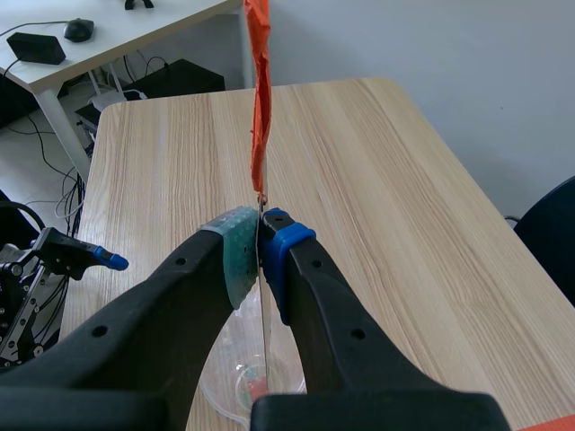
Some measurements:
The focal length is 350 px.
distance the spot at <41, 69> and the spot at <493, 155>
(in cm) 115.6
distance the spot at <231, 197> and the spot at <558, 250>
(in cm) 52.2
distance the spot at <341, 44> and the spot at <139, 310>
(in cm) 124.7
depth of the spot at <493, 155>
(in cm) 100.1
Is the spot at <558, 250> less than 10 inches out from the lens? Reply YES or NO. NO.
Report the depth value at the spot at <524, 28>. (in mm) 783
